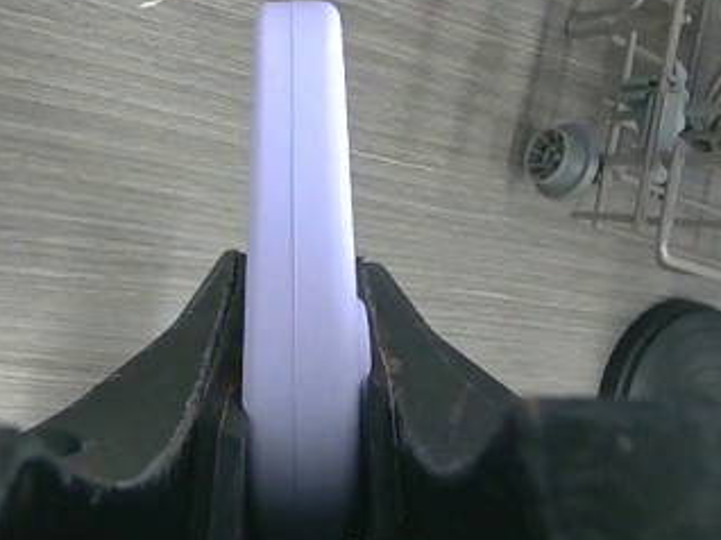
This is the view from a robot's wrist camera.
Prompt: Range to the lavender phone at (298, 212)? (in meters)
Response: 0.110 meters

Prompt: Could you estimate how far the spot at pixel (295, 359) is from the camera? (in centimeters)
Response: 10.2 centimeters

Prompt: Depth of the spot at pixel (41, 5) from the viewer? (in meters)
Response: 0.304 meters

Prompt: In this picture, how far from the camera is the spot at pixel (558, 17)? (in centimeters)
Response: 42.5 centimeters

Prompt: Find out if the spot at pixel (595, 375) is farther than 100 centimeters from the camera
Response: no

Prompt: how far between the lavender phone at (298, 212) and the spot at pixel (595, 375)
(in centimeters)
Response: 37.9 centimeters

